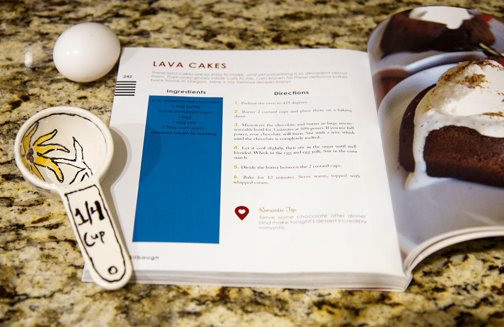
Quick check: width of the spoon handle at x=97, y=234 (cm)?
2.6 centimetres
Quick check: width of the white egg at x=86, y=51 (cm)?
4.5 centimetres
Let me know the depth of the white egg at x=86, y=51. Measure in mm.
317 millimetres
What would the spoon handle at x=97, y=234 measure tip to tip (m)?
0.068 metres
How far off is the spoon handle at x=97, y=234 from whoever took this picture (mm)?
254 millimetres
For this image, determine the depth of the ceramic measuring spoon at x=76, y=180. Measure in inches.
11.2 inches
